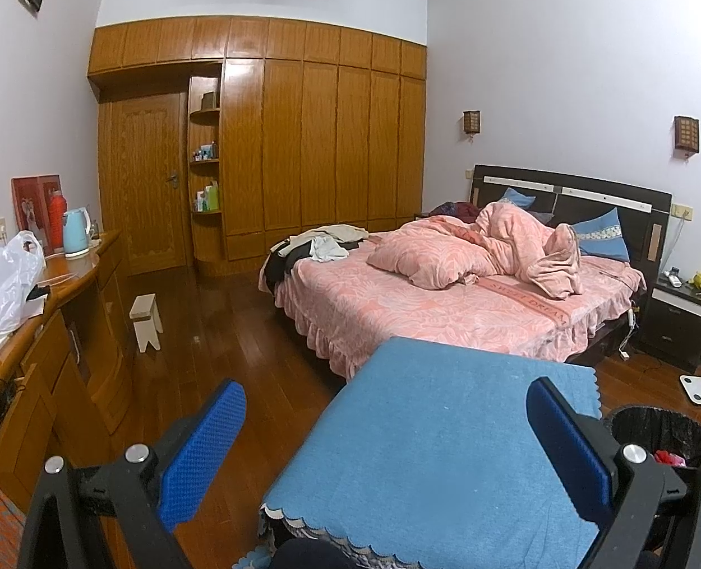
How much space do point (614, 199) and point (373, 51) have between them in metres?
2.86

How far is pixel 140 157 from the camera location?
294.8 cm

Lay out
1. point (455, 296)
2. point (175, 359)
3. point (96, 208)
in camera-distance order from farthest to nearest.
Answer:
point (96, 208), point (175, 359), point (455, 296)

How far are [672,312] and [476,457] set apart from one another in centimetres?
190.3

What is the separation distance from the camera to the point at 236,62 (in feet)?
8.49

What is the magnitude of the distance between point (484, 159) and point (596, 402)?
117.45 inches

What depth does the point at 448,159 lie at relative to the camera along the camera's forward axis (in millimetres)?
3529

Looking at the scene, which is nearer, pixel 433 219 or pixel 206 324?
pixel 433 219

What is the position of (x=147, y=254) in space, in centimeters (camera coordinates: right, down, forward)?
(-223.1, -32.8, 329.8)

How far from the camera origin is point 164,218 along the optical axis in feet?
10.77

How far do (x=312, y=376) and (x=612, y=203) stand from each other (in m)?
2.35

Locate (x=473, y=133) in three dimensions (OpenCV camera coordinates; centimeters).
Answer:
(122.1, -156.0, 312.8)

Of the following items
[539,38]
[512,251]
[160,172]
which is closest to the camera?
[512,251]

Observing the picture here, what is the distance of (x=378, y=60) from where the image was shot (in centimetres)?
320.6

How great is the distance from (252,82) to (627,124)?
10.492 ft

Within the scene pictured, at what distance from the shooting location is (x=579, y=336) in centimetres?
127.3

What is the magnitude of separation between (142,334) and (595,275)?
2699mm

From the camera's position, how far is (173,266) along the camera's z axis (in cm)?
348.0

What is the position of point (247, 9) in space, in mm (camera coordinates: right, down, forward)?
(-1090, -2662, 2454)

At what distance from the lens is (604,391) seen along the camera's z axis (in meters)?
1.33

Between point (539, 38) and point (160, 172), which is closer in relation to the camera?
point (539, 38)

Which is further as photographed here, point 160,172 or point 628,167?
point 160,172

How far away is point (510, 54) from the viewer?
247.4cm
